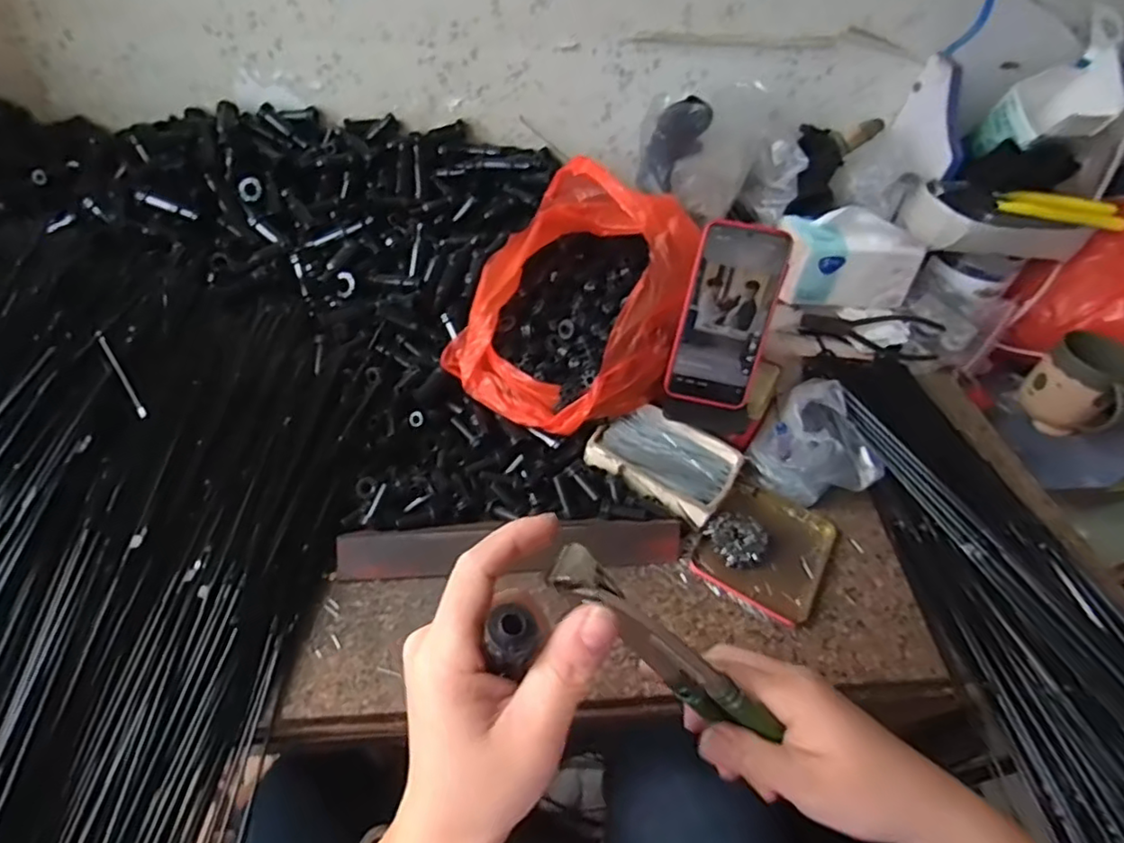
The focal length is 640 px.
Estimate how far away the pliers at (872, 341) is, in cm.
75.4
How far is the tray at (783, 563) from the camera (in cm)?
56.3
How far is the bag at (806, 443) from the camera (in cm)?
61.1
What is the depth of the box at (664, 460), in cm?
59.9
